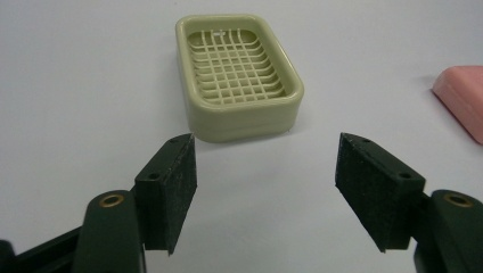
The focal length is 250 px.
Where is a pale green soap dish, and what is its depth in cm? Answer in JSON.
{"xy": [244, 87], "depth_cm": 19.9}
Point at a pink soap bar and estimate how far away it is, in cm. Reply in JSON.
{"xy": [458, 83], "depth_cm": 21.8}
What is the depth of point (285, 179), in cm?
17.2
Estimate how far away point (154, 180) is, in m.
0.068
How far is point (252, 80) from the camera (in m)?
0.206
